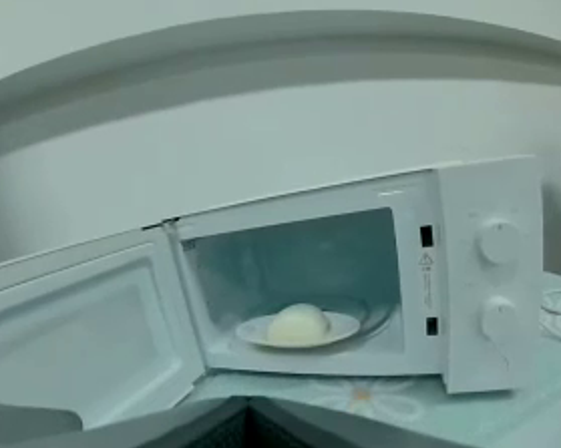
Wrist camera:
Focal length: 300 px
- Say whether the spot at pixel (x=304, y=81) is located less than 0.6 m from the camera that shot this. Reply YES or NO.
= NO
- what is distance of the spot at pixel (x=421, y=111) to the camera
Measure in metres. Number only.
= 0.967
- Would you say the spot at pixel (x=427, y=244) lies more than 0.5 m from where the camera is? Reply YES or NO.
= NO
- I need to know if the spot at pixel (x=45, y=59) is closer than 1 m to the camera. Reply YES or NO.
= YES
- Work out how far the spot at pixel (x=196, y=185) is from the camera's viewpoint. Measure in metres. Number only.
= 0.840
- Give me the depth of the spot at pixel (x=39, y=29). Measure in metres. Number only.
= 0.587
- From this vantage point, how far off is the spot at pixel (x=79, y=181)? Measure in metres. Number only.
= 0.771
